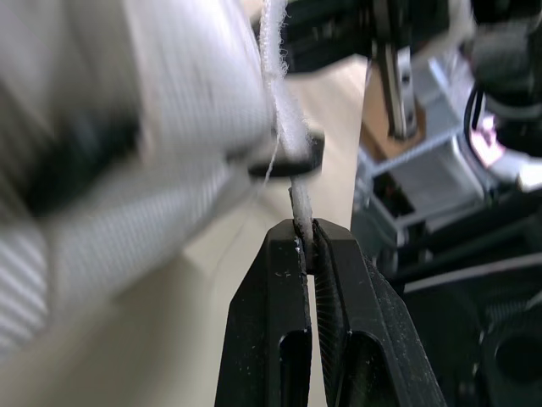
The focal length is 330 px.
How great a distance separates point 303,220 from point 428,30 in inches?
4.49

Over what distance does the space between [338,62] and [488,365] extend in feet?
0.722

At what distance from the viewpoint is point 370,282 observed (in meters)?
0.067

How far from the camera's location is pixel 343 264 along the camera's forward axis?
0.228 ft

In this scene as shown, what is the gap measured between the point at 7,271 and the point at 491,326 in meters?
0.291

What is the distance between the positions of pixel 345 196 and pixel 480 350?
0.495 feet

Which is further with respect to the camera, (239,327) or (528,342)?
(528,342)

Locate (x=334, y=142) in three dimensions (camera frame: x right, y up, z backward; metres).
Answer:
(0.047, 0.046, -0.251)

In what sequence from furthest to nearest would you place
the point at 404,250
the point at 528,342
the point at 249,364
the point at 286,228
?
1. the point at 404,250
2. the point at 528,342
3. the point at 286,228
4. the point at 249,364

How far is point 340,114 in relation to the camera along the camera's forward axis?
27.5 cm

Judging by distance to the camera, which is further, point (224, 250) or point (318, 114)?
point (318, 114)

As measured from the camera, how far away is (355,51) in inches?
6.12

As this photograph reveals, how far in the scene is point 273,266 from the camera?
0.229 feet

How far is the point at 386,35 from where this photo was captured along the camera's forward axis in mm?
143

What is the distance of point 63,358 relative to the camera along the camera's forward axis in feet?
0.275

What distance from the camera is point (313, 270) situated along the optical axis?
3.21 inches

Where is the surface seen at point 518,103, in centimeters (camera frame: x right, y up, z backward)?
(18.9, 7.7, -25.4)

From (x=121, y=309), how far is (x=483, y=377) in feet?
0.791

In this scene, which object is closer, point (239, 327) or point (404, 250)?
point (239, 327)

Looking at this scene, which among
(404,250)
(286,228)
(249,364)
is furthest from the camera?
(404,250)

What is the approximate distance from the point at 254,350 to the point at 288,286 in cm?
1.4

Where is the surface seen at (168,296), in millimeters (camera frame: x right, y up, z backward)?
(-40, -36, -128)

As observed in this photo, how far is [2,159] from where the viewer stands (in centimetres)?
5.3
